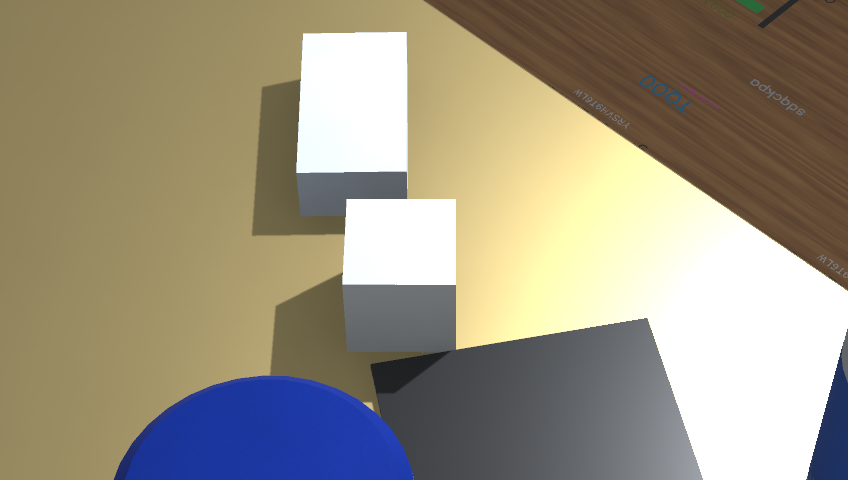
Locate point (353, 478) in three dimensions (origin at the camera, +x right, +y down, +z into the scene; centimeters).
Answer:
(-1.7, 5.7, 44.1)

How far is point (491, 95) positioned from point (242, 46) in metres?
0.097

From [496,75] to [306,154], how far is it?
0.092 m

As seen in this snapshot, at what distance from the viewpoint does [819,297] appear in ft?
2.011

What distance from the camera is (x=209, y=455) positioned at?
445 millimetres

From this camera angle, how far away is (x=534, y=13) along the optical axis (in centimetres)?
165.1

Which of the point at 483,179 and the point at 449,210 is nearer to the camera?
the point at 449,210

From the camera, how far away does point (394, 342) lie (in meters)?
0.597

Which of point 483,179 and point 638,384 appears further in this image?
point 483,179

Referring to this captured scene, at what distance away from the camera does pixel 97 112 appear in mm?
672

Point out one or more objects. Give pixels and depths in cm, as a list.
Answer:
- block (352, 120): 63.6 cm

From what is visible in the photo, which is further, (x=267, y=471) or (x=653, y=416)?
(x=653, y=416)

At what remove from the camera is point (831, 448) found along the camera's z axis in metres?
0.519

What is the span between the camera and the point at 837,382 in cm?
50.6

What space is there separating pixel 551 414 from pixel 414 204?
81 mm

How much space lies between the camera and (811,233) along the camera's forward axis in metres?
1.482

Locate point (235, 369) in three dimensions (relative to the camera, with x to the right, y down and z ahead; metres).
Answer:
(-0.061, 0.042, 0.597)

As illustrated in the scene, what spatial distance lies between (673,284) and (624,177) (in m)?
0.050
